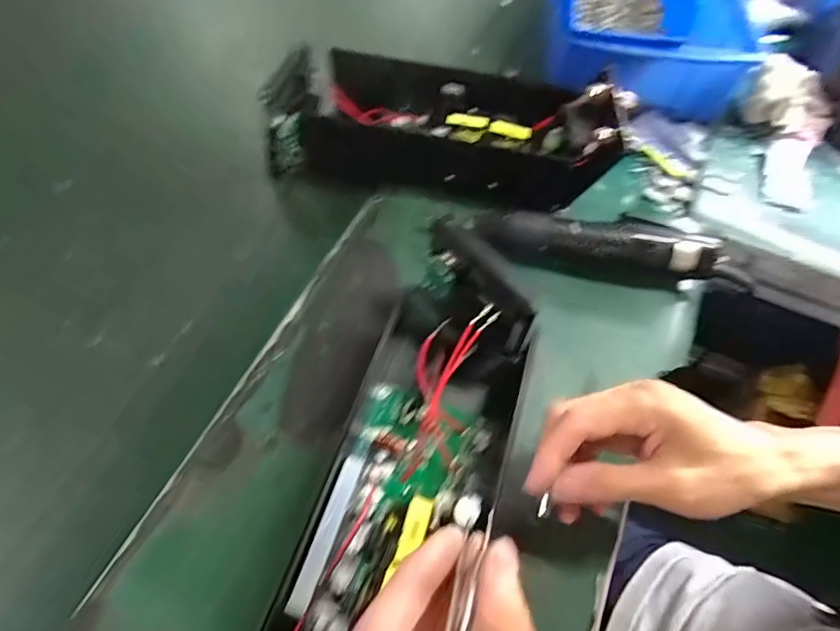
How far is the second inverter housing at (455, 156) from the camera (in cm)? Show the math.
Edges: (260, 104), (623, 152)
True size ≈ 35.1 cm
Size in pixels = √((623 − 260)² + (152 − 104)²) = 366 px
Focal length ≈ 470 px
Depth = focal length × true size ÷ size in pixels = 470 × 35.1 ÷ 366 = 45.1 cm
